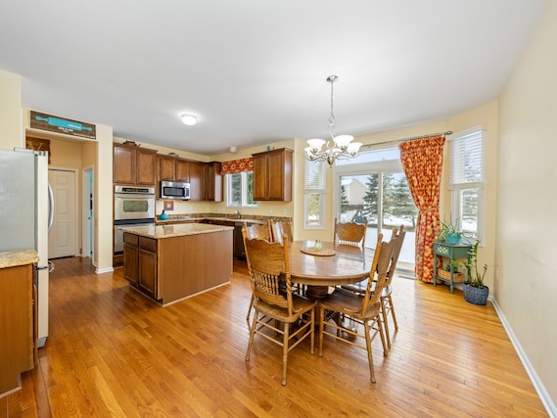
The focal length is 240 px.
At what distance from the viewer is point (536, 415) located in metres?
1.53

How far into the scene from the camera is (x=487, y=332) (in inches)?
97.7

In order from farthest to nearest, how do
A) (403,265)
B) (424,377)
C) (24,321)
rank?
1. (403,265)
2. (424,377)
3. (24,321)

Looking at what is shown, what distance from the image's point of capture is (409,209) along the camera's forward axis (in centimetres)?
418

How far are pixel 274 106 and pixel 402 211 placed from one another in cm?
278

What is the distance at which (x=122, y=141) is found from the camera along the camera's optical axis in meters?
4.69

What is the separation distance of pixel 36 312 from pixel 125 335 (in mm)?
740

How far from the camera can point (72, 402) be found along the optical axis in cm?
143

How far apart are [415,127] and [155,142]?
4.99m

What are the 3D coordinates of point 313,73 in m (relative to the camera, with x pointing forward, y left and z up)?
(2.41, -0.33, 1.34)

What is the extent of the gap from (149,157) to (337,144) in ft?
12.9

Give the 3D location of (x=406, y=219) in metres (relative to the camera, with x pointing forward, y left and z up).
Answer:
(4.22, -2.15, -0.18)

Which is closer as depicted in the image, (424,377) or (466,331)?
(424,377)

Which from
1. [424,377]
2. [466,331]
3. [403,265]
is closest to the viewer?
[424,377]

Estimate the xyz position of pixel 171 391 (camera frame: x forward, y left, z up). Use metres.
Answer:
(1.57, 0.72, -1.22)

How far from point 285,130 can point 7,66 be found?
11.4ft

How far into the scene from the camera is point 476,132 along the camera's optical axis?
3.34 meters

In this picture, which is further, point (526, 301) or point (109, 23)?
point (526, 301)

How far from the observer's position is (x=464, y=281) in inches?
137

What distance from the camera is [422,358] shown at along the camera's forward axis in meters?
2.02

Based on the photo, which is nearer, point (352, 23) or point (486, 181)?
point (352, 23)

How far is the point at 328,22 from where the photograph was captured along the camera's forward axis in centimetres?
174

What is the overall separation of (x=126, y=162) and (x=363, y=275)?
4488 mm
